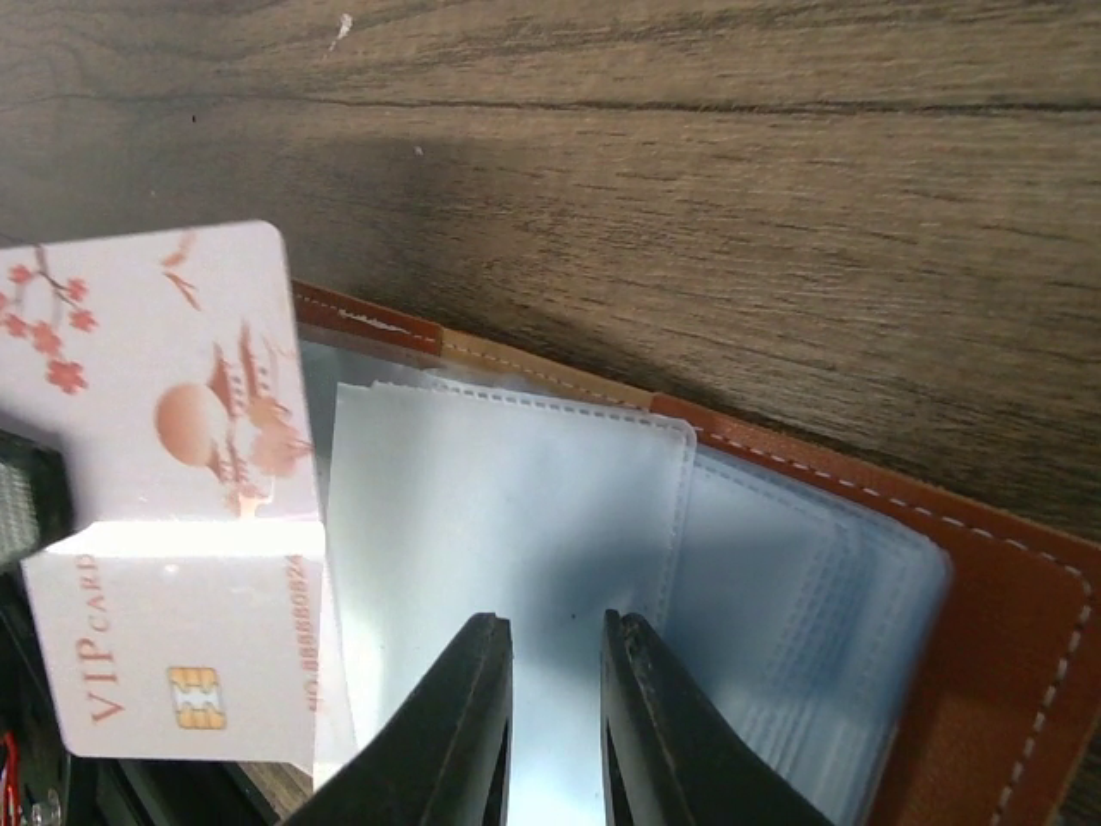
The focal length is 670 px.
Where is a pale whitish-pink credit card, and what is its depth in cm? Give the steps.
Pixel: (150, 345)
Edges: (129, 237), (200, 758)
Apparent size = √((200 - 129)² + (758 - 237)²) = 526 px
True size ≈ 8.5 cm
Distance from the camera = focal length · true size / apparent size = 670 · 8.5 / 526 = 10.8 cm
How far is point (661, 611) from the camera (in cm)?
9.3
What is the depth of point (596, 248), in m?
0.108
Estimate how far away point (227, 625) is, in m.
0.106
